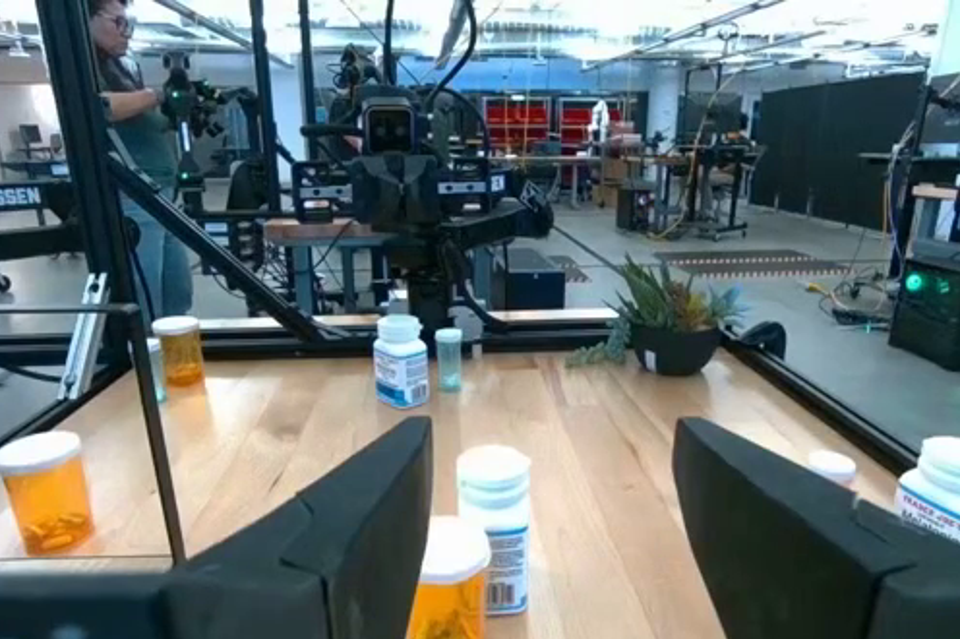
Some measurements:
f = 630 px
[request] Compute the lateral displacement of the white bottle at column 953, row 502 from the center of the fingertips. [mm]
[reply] 240 millimetres right
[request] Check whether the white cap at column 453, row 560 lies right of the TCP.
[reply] No
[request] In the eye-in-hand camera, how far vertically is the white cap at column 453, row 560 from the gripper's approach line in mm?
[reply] 137 millimetres down
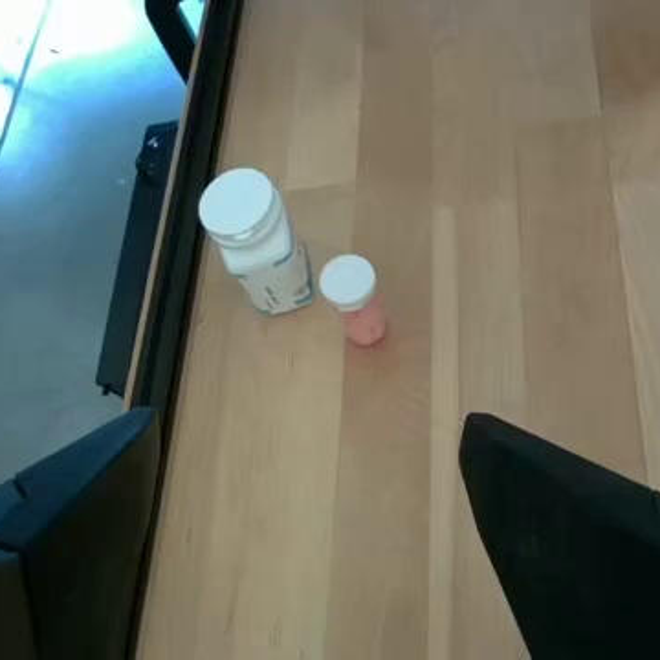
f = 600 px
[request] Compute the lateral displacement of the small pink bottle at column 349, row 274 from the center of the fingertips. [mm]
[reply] 32 millimetres right
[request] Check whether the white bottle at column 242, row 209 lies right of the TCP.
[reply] No
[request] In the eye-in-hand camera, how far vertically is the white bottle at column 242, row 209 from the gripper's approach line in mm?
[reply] 14 millimetres up
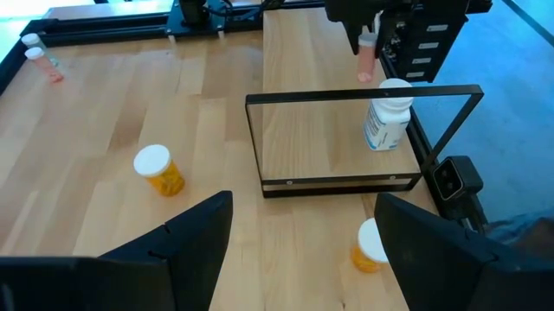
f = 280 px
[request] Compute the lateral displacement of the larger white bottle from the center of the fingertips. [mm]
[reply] 112 millimetres right
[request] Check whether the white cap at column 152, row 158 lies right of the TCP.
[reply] No
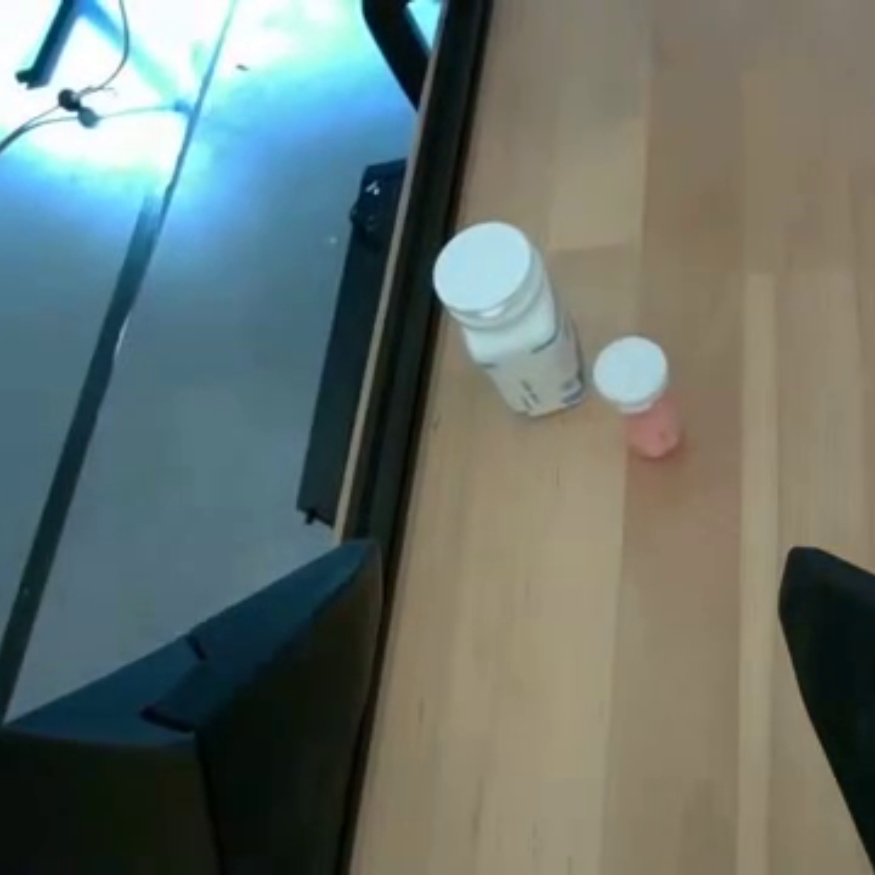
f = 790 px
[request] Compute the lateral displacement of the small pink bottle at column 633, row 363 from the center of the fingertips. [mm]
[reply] 32 millimetres right
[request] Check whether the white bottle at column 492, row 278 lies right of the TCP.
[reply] No
